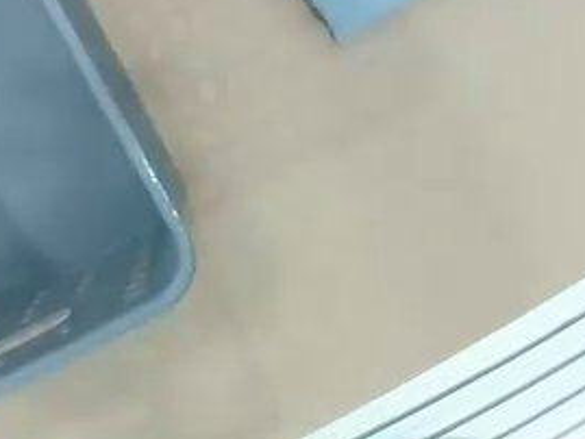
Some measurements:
The spot at x=272, y=18 has a depth from the camera of 39 centimeters.
Along the camera's viewing axis, the spot at x=92, y=251 is 40 centimeters out.
The distance from the camera to the spot at x=325, y=187 comes out to 41 centimeters.
